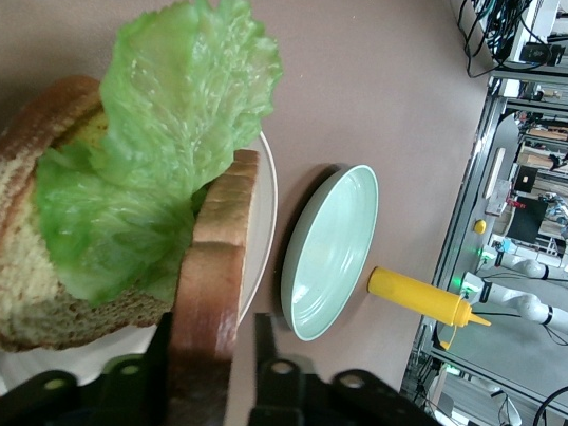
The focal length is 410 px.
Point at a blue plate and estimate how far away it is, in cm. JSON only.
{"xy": [332, 235], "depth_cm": 47.7}
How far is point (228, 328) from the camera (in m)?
0.104
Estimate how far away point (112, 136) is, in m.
0.122
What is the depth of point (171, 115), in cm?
12.7
